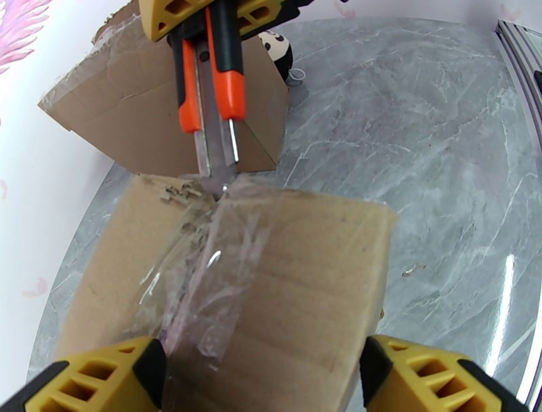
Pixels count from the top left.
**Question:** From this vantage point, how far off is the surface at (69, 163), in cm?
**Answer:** Estimated at 44.3 centimetres.

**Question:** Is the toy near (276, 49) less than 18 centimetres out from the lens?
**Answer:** no

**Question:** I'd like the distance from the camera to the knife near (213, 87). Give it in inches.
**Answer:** 4.4 inches from the camera.

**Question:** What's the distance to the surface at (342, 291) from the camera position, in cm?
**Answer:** The surface at (342, 291) sits about 8.7 centimetres away.

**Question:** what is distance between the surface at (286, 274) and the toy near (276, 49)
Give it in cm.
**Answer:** Straight line: 35.5 centimetres.

